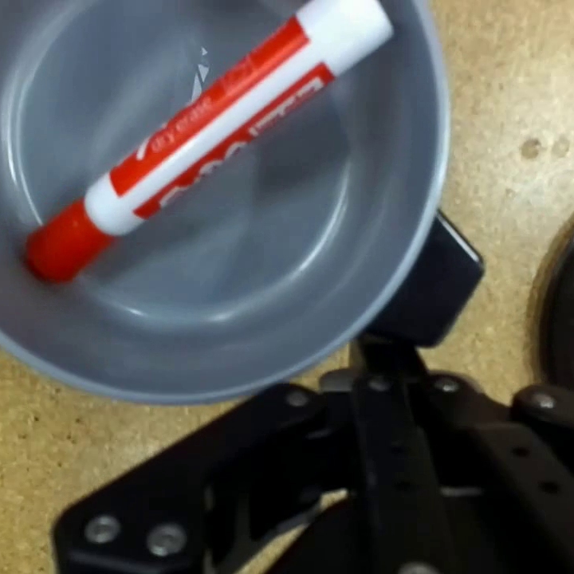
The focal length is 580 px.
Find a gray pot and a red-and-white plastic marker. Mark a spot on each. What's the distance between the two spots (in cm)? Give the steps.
Gray pot: pixel (26, 84), depth ≈ 17.3 cm
Red-and-white plastic marker: pixel (335, 33), depth ≈ 11.8 cm
Offset in the image plane ≈ 8.6 cm
Depth offset = 17.3 - 11.8 = 5.5 cm
Total distance = sqrt(offset in the image plane^2 + depth offset^2) = sqrt(8.6^2 + 5.5^2) = 10.2 cm
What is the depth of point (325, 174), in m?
0.19
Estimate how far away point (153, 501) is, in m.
0.09
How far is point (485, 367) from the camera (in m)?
0.21
